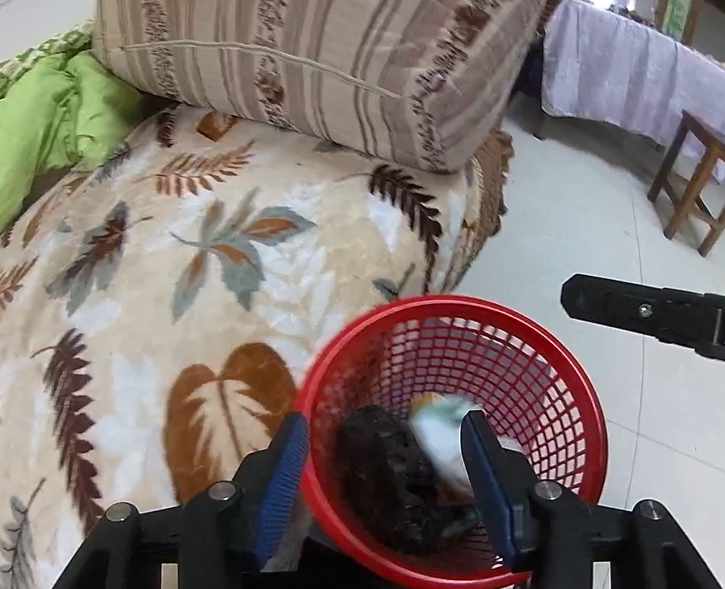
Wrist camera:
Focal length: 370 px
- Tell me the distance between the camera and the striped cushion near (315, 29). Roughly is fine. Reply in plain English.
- 13 inches.
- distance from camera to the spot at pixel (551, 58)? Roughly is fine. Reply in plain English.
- Close to 48 inches.
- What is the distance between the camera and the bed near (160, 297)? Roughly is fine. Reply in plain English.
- Estimated at 11 inches.
